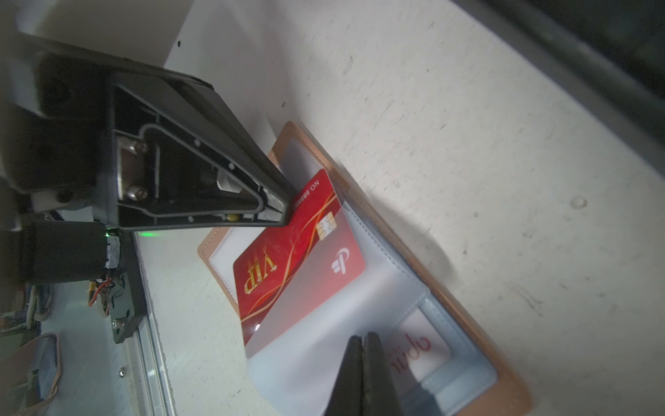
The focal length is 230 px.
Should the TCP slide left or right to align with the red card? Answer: left
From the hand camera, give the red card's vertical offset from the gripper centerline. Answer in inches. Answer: 1.0 up
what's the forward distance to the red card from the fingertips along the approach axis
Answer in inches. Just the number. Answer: 1.2
